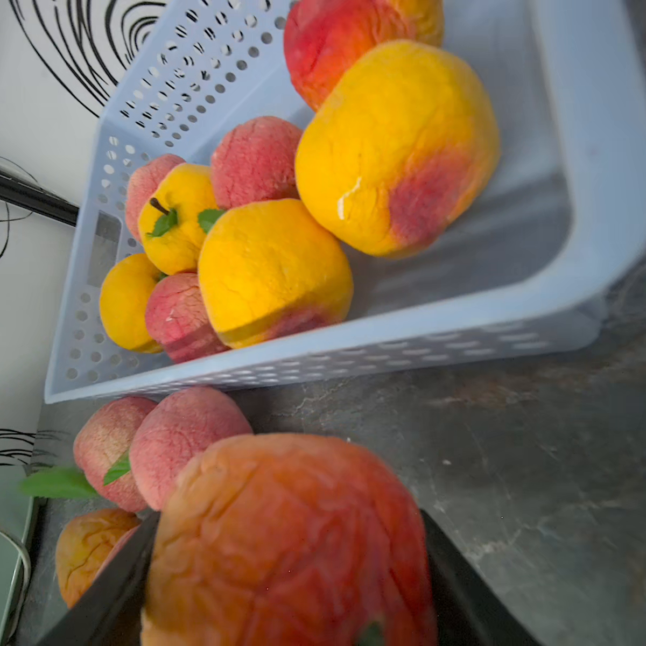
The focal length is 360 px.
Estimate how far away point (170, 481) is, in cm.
17.0
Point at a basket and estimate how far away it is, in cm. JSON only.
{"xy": [587, 200], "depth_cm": 5.6}
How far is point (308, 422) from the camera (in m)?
0.19
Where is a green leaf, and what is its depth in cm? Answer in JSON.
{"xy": [60, 481], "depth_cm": 23.6}
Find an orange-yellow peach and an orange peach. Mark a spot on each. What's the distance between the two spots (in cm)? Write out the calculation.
Orange-yellow peach: at (397, 158), depth ≈ 11.9 cm
Orange peach: at (289, 557), depth ≈ 6.3 cm
Gap across the image ≈ 9.5 cm
Depth gap = 11.9 - 6.3 = 5.6 cm
Total distance = √(gap across the image² + depth gap²) = √(9.5² + 5.6²) = 11.0 cm
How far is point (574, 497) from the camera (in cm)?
11.3
